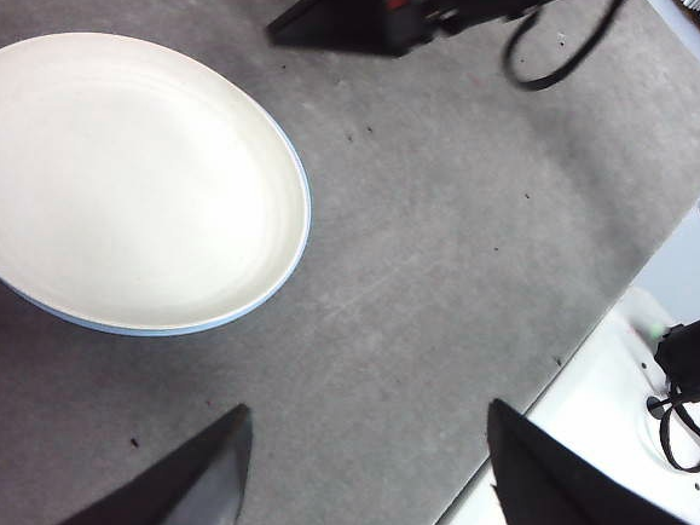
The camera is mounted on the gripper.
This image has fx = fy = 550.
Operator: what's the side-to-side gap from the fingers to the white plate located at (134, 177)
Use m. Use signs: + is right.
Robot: -0.136
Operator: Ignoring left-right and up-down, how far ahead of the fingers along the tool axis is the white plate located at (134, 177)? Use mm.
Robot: 211
